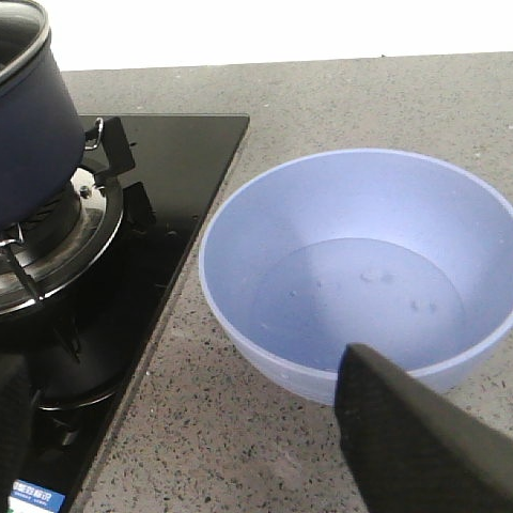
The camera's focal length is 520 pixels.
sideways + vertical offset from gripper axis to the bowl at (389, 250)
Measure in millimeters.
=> right by 122 mm, down by 40 mm
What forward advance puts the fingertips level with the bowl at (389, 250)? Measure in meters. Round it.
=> 0.19 m
